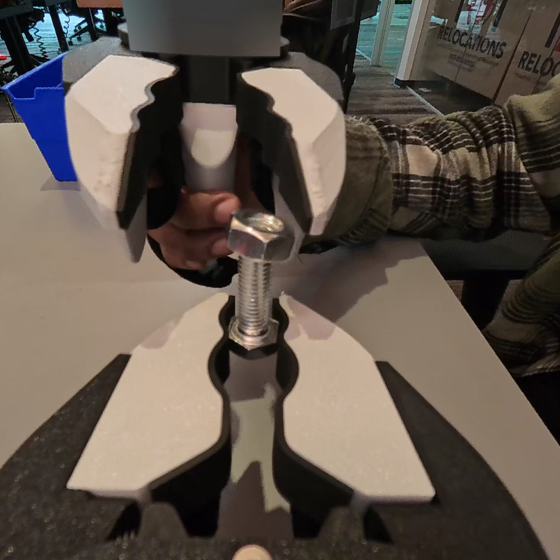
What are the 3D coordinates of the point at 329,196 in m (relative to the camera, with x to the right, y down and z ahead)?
(0.012, -0.020, 0.094)

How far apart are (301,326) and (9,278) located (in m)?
0.315

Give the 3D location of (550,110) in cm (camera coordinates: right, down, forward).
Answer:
(21.5, -13.1, 32.2)

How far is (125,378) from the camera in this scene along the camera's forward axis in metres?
0.081

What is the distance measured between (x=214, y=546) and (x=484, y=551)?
0.139 feet

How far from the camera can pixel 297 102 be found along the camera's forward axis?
0.122 meters

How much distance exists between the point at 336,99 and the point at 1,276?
32.4 cm

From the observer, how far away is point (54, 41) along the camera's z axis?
4.348m

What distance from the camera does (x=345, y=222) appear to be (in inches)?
11.87

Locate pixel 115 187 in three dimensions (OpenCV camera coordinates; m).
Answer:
(-0.039, -0.021, 0.084)

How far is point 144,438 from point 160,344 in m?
0.032

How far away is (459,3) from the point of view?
3375 millimetres

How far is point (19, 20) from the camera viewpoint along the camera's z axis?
332.1cm

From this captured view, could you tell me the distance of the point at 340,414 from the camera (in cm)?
7.6

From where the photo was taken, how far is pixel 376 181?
301mm

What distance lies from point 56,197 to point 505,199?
1.542 feet

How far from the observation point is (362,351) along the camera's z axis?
3.85 inches
